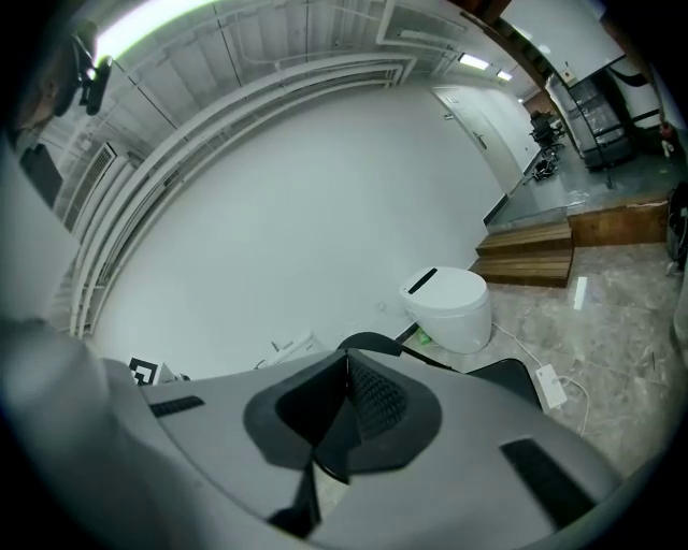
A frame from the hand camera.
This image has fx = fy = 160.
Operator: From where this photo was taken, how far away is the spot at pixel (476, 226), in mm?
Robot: 1605
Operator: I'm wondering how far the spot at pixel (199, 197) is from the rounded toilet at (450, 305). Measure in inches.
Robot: 88.5
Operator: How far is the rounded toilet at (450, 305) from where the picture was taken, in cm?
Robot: 79.5
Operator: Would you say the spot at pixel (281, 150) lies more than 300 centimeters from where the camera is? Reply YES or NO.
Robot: NO
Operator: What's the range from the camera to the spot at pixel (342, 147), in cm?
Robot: 139.0
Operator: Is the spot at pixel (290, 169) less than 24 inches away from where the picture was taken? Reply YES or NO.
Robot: NO
